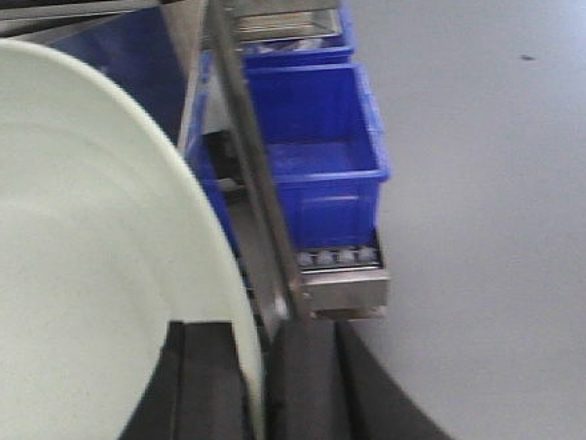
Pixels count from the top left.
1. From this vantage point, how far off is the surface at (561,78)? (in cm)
~173.9 centimeters
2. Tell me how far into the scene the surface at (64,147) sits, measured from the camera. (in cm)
~15.7 centimeters
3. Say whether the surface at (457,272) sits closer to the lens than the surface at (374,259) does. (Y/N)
N
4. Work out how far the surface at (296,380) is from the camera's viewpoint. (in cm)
~9.8 centimeters
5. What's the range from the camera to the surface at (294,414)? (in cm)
~9.3 centimeters
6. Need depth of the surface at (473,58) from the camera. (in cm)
~186.0 centimeters
